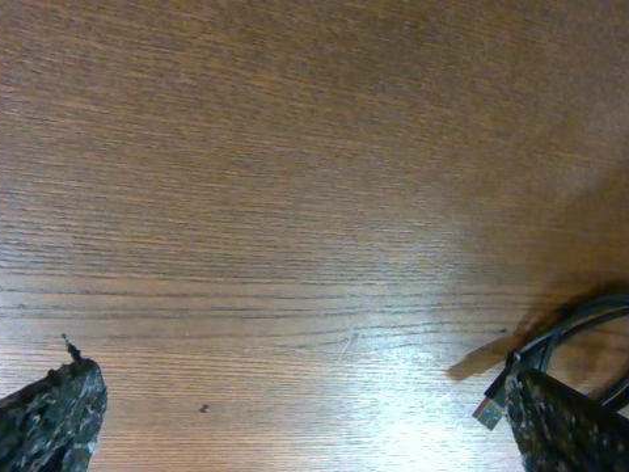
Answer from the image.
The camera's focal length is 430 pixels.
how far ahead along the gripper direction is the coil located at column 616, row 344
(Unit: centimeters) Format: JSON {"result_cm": 12.1}
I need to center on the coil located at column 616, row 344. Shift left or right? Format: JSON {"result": "right"}
